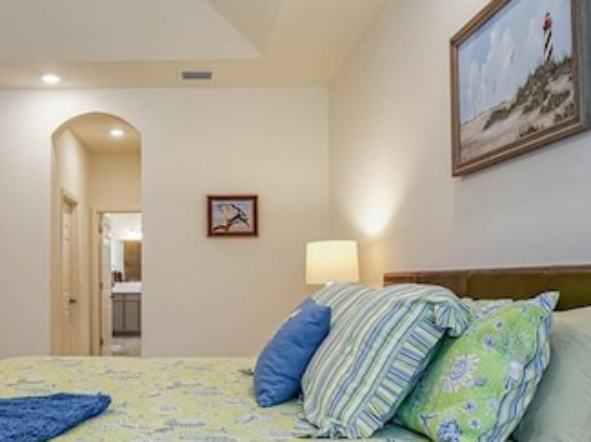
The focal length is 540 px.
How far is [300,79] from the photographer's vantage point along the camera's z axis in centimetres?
452

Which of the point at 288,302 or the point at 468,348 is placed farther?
the point at 288,302

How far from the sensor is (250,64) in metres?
4.09

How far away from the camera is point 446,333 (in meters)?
1.51

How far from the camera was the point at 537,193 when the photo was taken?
2.02 metres

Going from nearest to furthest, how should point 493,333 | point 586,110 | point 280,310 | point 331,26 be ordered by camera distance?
point 493,333, point 586,110, point 331,26, point 280,310

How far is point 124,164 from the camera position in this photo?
668 cm

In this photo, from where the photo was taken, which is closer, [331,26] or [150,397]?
[150,397]

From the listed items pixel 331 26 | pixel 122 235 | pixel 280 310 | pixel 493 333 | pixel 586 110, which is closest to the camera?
pixel 493 333

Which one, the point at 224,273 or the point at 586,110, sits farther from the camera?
the point at 224,273

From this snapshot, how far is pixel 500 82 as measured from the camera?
87.8 inches

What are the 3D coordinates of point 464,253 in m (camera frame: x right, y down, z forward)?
(0.69, 0.16, 2.47)

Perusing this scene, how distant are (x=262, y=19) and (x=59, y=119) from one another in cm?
187

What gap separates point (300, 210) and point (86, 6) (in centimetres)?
217

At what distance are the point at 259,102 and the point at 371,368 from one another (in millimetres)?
3443

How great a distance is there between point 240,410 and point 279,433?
301mm

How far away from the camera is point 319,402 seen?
1.51 metres

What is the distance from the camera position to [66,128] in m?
4.59

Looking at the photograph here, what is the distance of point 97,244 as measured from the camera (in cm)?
647

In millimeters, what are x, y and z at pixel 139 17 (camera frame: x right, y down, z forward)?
(-1088, -1365, 3765)

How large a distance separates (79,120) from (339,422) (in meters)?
4.06

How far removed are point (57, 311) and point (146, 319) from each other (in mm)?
833

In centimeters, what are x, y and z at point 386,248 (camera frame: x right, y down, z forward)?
(51, 18, 337)
